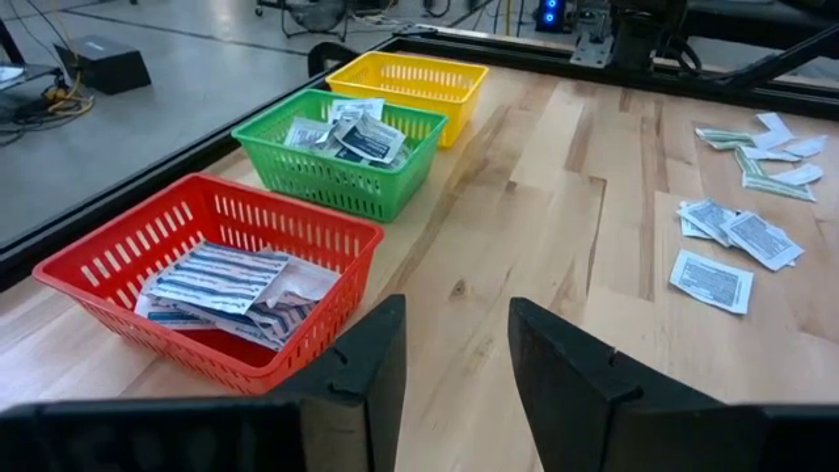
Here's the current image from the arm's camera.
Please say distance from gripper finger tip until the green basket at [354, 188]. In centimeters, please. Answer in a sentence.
Right now, the green basket at [354, 188] is 24 centimeters from the gripper tips.
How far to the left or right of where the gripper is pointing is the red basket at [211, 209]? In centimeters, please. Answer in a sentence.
Lining my fingers up with the red basket at [211, 209] takes a sideways move of 16 centimeters to the left.
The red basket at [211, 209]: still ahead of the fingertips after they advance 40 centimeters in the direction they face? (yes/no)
no
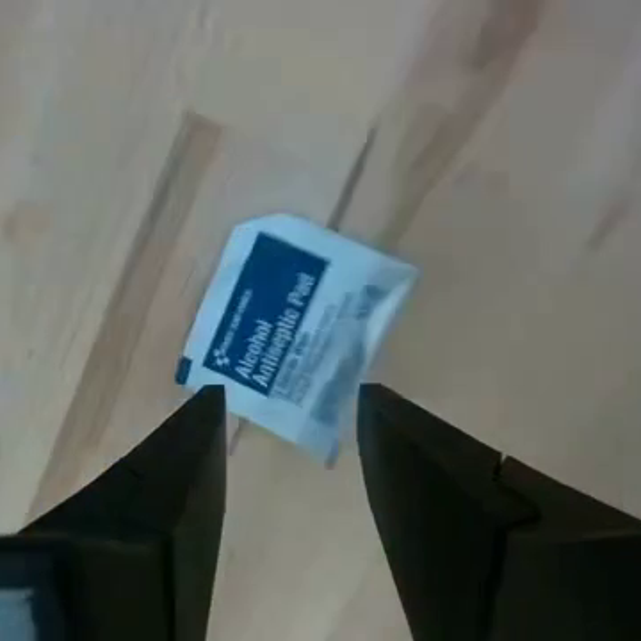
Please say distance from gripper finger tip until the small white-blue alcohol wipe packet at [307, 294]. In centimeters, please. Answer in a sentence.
Right now, the small white-blue alcohol wipe packet at [307, 294] is 4 centimeters from the gripper tips.
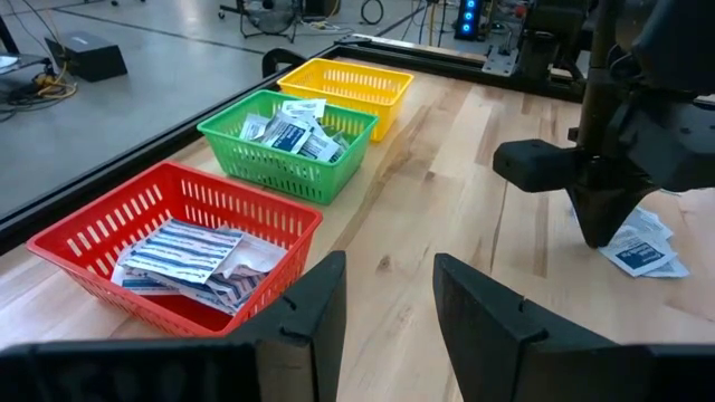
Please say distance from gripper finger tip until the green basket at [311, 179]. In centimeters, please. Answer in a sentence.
Right now, the green basket at [311, 179] is 23 centimeters from the gripper tips.
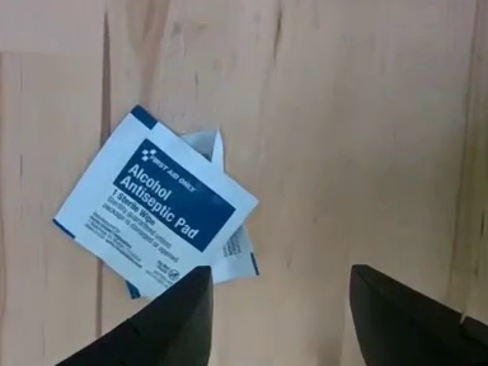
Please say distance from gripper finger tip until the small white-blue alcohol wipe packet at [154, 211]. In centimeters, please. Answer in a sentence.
Right now, the small white-blue alcohol wipe packet at [154, 211] is 5 centimeters from the gripper tips.
